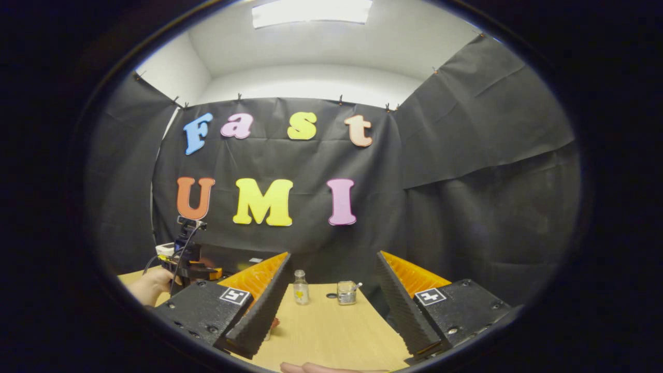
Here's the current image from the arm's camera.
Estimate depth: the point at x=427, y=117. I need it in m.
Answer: 0.752m.
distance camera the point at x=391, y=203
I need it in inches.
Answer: 37.7in.
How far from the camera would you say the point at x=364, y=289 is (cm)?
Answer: 85.0cm.
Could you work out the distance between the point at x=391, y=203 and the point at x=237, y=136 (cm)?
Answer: 111.5cm.
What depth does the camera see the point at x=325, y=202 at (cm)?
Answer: 94.6cm.
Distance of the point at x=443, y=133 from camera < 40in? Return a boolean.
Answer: True
